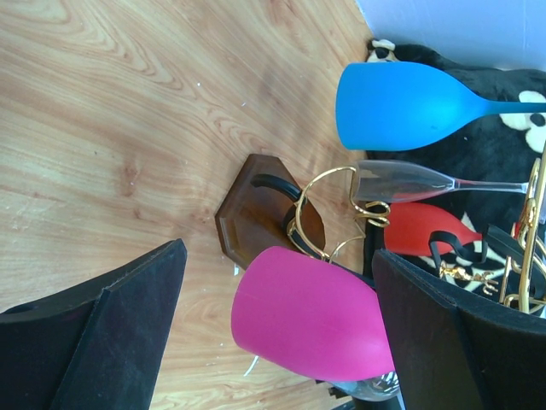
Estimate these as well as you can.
* **the dark blanket at 495,145 distance from viewpoint:** 20.7 inches.
* **the rack at 256,209 depth estimate:** 15.2 inches.
* **depth to the spot at 359,188:** 16.2 inches.
* **the spot at 411,219 distance from viewpoint:** 19.4 inches.
* **depth reading for the spot at 43,70:** 8.9 inches.
